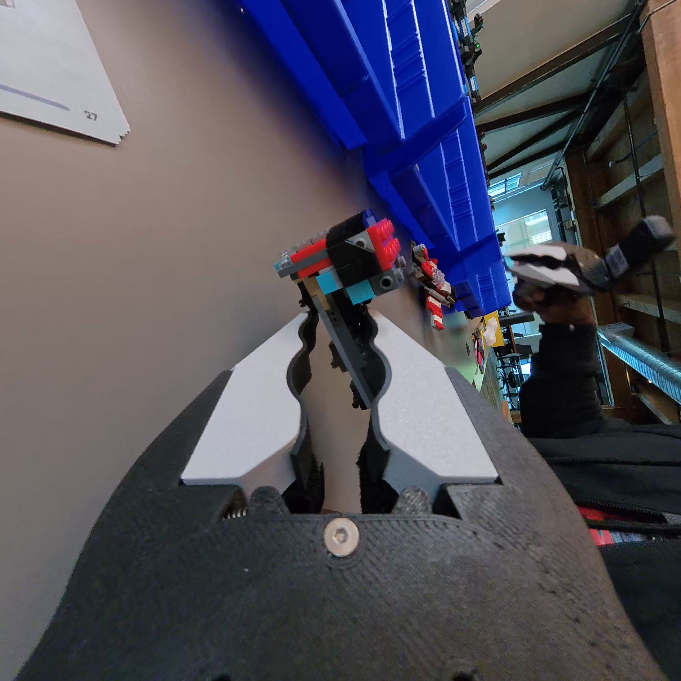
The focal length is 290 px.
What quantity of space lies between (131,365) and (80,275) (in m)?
0.030

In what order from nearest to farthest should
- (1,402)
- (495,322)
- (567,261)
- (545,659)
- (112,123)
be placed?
(545,659) < (1,402) < (112,123) < (567,261) < (495,322)

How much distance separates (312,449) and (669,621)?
279 millimetres

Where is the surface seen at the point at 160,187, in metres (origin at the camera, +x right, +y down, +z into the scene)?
(-0.069, -0.059, 0.112)

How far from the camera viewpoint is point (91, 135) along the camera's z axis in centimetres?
9.5

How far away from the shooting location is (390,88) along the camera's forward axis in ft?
0.864

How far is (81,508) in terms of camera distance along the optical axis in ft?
0.249

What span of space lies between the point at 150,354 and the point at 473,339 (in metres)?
1.107

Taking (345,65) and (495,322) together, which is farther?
(495,322)

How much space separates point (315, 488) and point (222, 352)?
8.6 centimetres

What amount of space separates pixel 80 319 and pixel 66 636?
7.3 centimetres

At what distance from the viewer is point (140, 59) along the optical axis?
0.379ft

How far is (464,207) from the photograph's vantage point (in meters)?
0.436

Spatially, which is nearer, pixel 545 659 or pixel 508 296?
pixel 545 659

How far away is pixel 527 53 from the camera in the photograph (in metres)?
3.730

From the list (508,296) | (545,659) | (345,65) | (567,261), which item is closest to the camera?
(545,659)

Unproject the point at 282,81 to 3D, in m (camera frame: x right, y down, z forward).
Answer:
(-0.039, -0.181, 0.204)

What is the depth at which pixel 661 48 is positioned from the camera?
10.415 feet

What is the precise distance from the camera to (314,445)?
0.516ft

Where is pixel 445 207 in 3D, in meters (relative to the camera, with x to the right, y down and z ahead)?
(0.165, -0.205, 0.450)

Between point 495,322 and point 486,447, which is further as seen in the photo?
point 495,322

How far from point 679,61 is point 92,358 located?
5691mm

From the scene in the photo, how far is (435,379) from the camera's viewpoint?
0.090 metres
